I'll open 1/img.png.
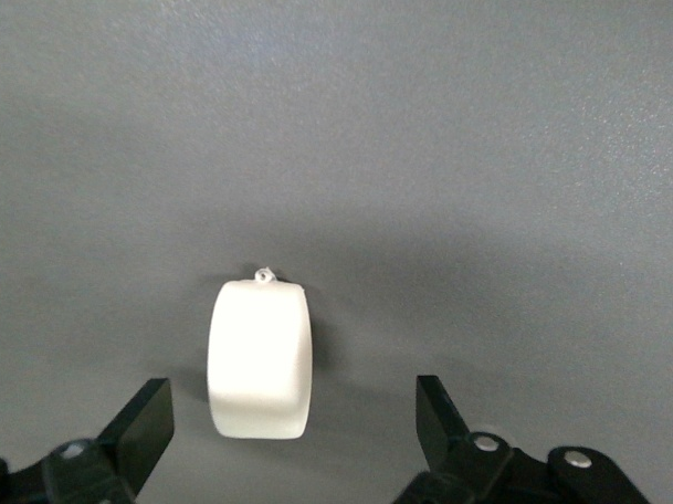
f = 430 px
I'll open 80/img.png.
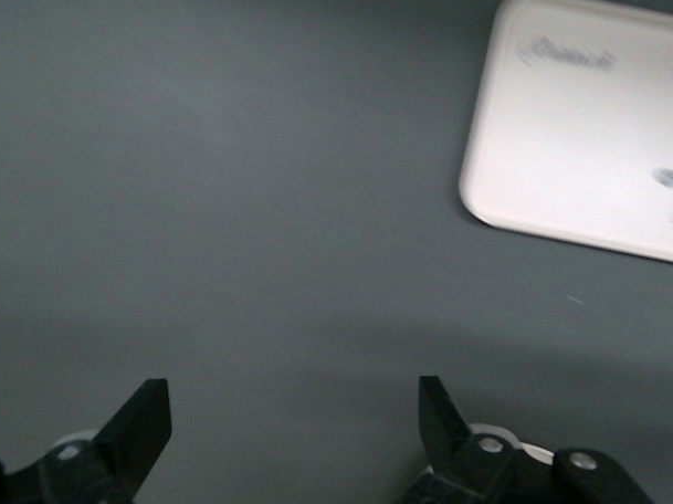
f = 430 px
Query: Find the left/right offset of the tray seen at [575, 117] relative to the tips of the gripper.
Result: Measured left/right from the fingertips, the tray seen at [575, 117] sits 25.5cm right.
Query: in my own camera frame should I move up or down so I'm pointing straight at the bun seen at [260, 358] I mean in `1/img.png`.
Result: To face the bun seen at [260, 358] head-on, the arm should shift in its camera frame up.
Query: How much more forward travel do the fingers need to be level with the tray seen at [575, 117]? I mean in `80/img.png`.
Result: The axial distance from the jaws to the tray seen at [575, 117] is 26.4cm.
